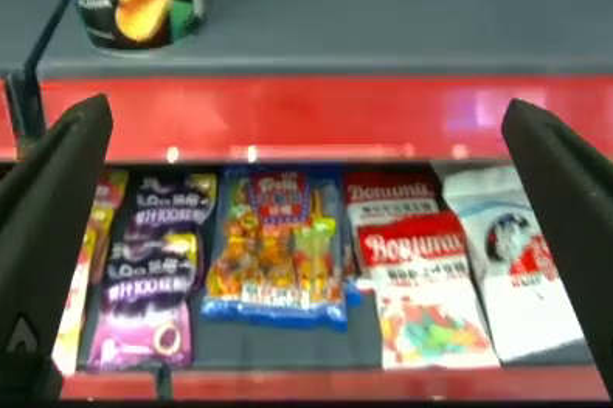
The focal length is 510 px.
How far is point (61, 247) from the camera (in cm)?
9.5
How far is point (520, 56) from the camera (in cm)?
25.0
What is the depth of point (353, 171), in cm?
70.8
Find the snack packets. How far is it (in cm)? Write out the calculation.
Position in the image: (273, 261)
Opposite edges: (215, 243), (342, 246)
Size in pixels = √((342 - 215)² + (246 - 243)²) = 127 px
Real size ≈ 15.1 cm
Depth = focal length · real size / size in pixels = 510 · 15.1 / 127 = 60.6 cm
